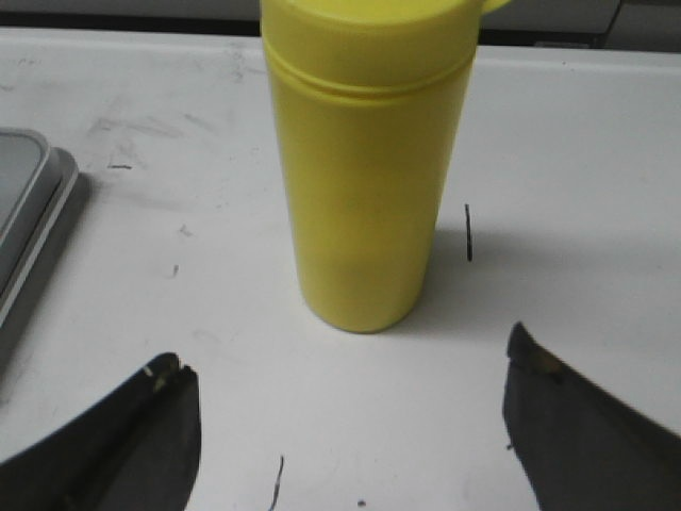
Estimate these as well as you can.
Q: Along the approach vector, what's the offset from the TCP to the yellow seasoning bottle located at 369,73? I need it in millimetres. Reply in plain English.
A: Along the gripper's pointing direction, the yellow seasoning bottle located at 369,73 lies ahead of the fingertips by 43 mm.
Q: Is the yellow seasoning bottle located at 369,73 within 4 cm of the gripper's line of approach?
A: Nope
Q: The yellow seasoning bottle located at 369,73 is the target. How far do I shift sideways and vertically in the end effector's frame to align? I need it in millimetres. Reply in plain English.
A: In the end effector's frame, pointing the fingers straight at the yellow seasoning bottle located at 369,73 calls for a shift of 5 mm to the right and 64 mm up.
